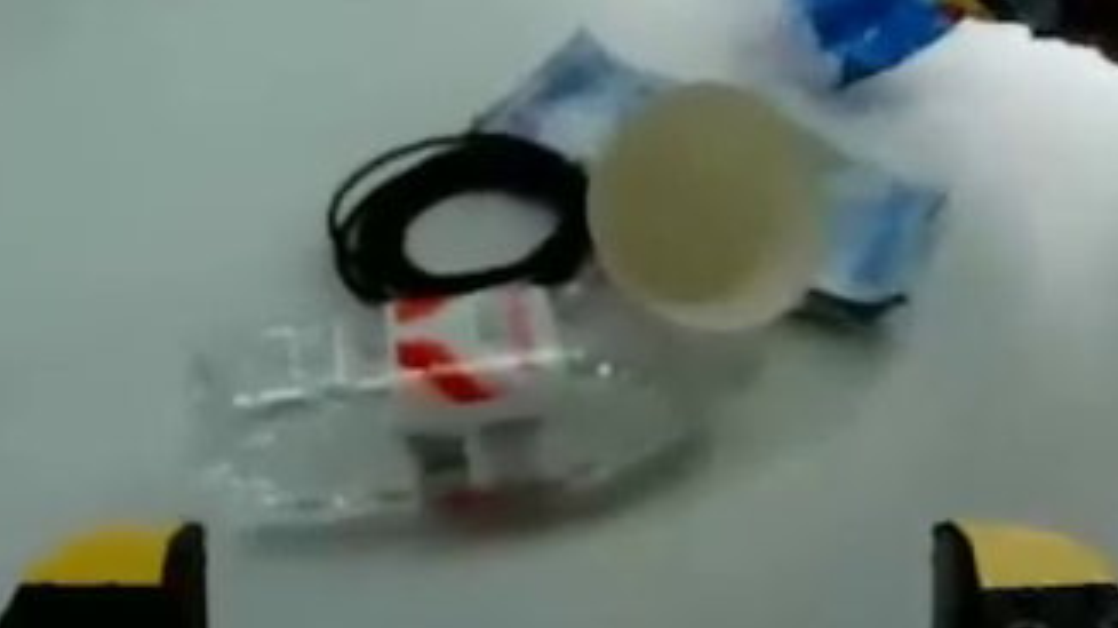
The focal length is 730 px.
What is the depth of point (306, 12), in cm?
47.0
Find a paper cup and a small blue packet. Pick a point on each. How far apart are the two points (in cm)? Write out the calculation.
Paper cup: at (708, 211), depth ≈ 20.1 cm
Small blue packet: at (859, 22), depth ≈ 40.7 cm
Difference across the image ≈ 18.5 cm
Depth difference = 40.7 - 20.1 = 20.6 cm
Straight-line distance = √(difference across the image² + depth difference²) = √(18.5² + 20.6²) = 27.7 cm
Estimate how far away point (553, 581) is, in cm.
19.8
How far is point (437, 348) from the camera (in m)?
0.197
